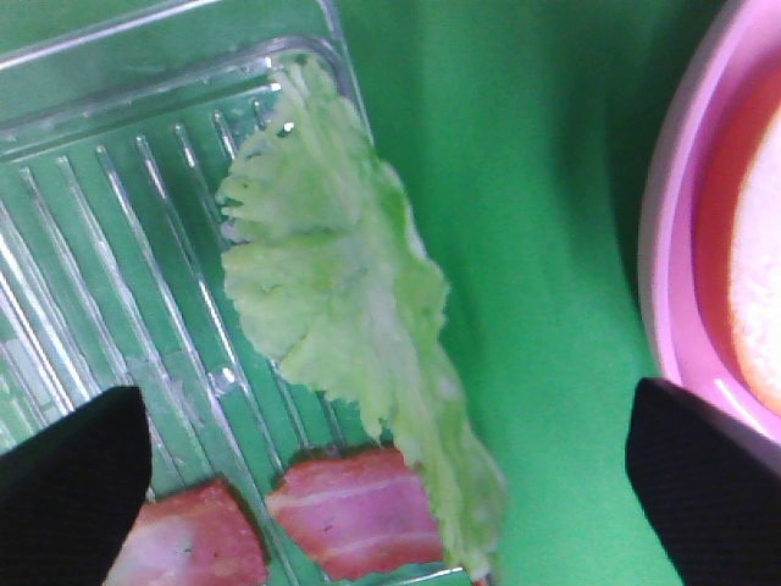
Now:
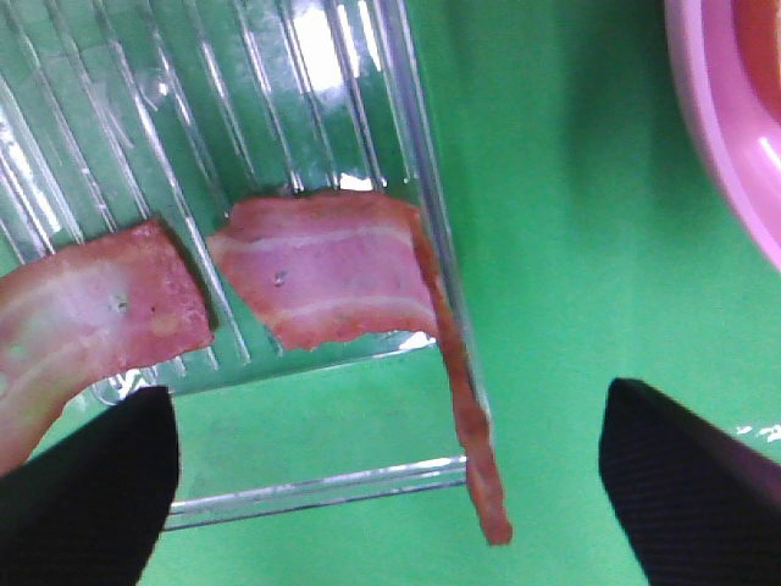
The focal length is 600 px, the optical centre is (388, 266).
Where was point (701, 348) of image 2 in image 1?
hidden
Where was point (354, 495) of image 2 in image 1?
out of view
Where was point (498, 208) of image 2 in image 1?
[515, 450]
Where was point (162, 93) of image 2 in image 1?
[230, 381]
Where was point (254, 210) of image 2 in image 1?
[306, 472]
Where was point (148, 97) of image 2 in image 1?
[217, 386]
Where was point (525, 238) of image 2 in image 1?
[540, 472]
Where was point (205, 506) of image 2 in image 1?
out of view
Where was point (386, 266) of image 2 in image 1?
[421, 508]
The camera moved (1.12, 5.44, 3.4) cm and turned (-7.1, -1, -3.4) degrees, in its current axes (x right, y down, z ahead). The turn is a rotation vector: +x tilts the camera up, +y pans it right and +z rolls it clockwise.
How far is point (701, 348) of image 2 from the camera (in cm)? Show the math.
Same point in image 1: hidden, so can't triangulate
Depth: about 19.0 cm
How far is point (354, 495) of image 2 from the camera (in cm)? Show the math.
Same point in image 1: out of view, so can't triangulate
Depth: about 22.1 cm
